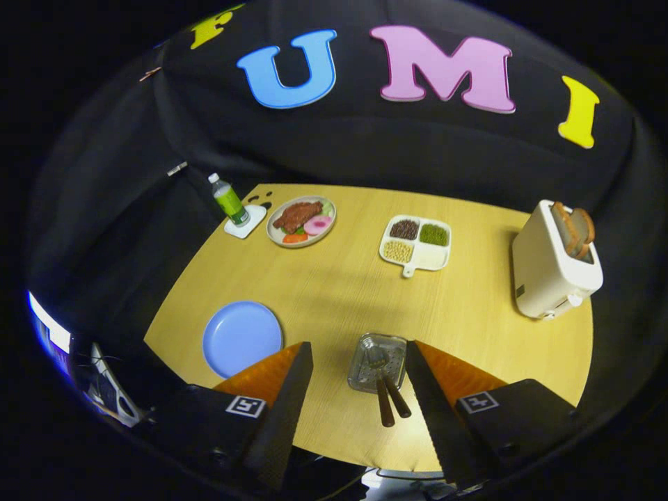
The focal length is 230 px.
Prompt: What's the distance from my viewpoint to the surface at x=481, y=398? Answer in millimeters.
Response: In this image, the depth of the surface at x=481, y=398 is roughly 56 mm.

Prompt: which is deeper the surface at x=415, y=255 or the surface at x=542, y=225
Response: Looking at the surface at x=415, y=255 and the surface at x=542, y=225, the one further back is the surface at x=415, y=255.

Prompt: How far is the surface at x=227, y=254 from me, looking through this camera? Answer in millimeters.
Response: The picture puts the surface at x=227, y=254 at a depth of 635 mm.

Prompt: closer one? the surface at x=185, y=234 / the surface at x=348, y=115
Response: Comparing how far the surface at x=185, y=234 and the surface at x=348, y=115 are from the camera, the nearer is the surface at x=348, y=115.

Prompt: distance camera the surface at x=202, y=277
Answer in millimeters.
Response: The picture puts the surface at x=202, y=277 at a depth of 593 mm.

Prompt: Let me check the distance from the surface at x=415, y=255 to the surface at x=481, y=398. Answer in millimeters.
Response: The Euclidean distance from the surface at x=415, y=255 to the surface at x=481, y=398 measures 414 mm.

